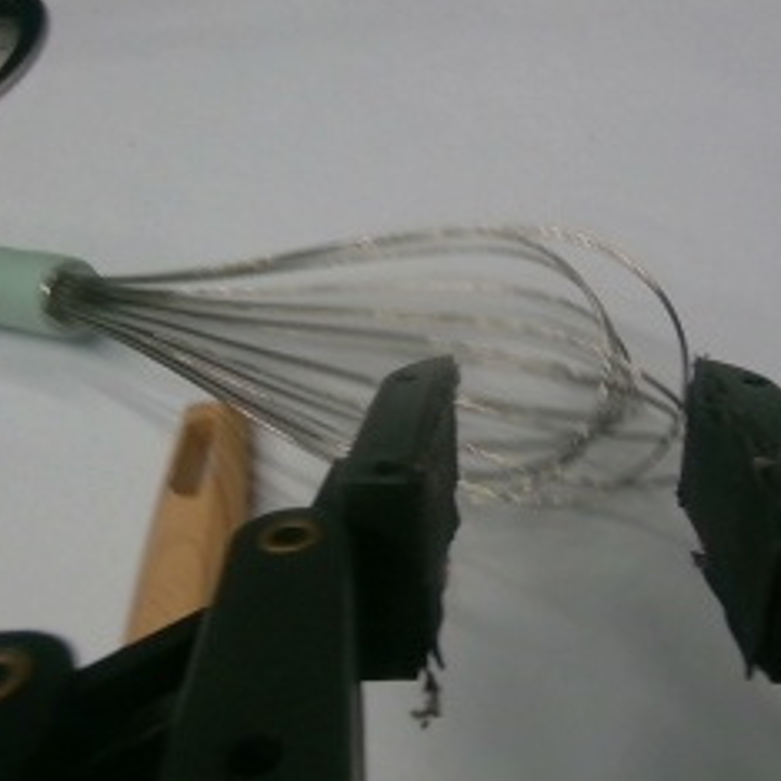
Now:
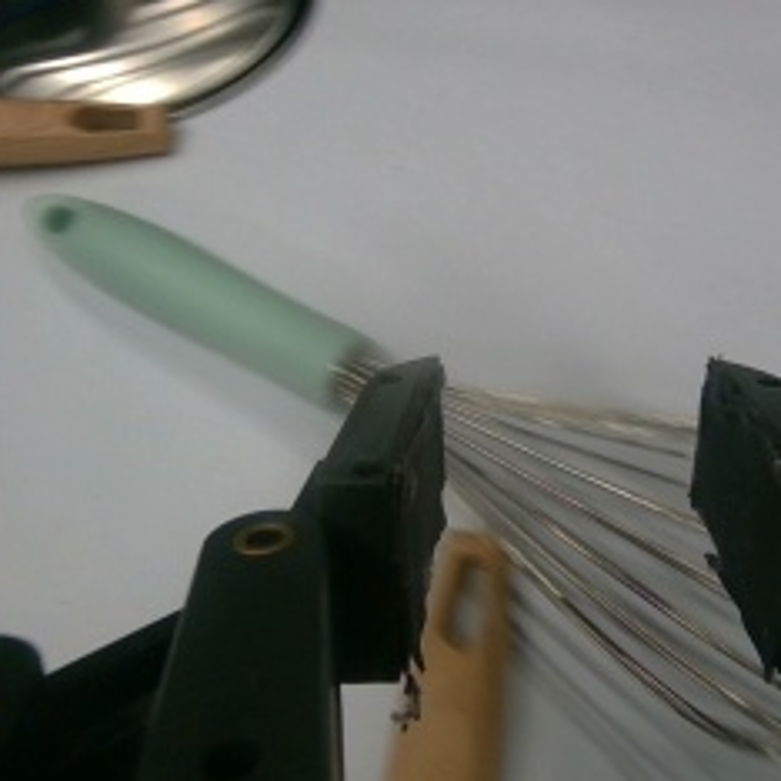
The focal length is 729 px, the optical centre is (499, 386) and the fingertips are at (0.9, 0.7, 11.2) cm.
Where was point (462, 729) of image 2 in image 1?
[189, 556]
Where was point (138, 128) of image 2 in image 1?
out of view
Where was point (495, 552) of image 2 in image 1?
[232, 417]
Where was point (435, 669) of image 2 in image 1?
[165, 513]
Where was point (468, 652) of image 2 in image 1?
[198, 496]
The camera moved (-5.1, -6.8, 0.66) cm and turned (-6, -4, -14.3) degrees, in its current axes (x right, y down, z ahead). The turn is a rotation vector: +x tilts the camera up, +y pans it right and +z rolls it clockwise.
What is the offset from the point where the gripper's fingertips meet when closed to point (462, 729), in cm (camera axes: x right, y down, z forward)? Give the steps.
Same point in image 1: (189, 556)
Lens distortion: small
With the camera's turn undone = (189, 556) rotated by (6, 4, 14.3) degrees = (229, 403)
Disparity in y = 403 - 729 = -326 px
Pixels from centre = 403 - 386 = 17 px
Depth = (focal length · move down - pixels from centre · move ahead) / disparity = (729 · (-6.8) - 17 · 0.66) / (-326) = (-4957.2 - 11.22) / (-326) = -4968.42 / (-326) = 15.2 cm
Right of the camera = (x - centre x) · depth / focal length = (462 - 499) · 15.2 / 729 = -0.8 cm
Down from the camera = (y - centre y) · depth / focal length = (729 - 386) · 15.2 / 729 = 7.2 cm
From the fingertips = (right, down, depth) - fingertips = (-0.8, 7.2, 15.2) - (0.9, 0.7, 11.2) = (-1.7, 6.5, 4.0) cm
Between the fingers? no
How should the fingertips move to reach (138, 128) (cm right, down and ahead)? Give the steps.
Same point in image 1: out of view, so can't triangulate
Depth ≈ 24.9 cm
Right of the camera = (x - centre x) · depth / focal length = (138 - 499) · 24.9 / 729 = -12.3 cm
Down from the camera = (y - centre y) · depth / focal length = (128 - 386) · 24.9 / 729 = -8.8 cm
From the fingertips = (right, down, depth) - fingertips = (-12.3, -8.8, 24.9) - (0.9, 0.7, 11.2) = (-13.2, -9.5, 13.7) cm
Between the fingers? no
